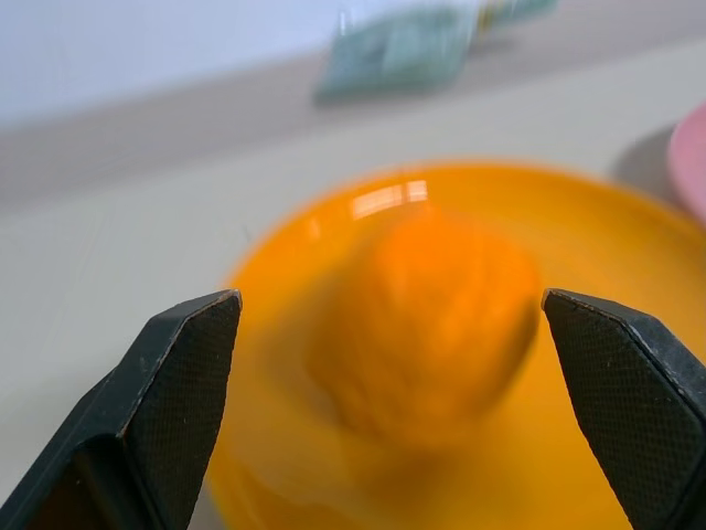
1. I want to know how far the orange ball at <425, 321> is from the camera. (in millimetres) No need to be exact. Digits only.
103
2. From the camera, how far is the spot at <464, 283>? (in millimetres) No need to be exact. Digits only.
107
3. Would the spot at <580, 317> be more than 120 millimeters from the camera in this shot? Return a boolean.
False
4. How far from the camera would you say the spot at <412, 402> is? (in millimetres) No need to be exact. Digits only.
103
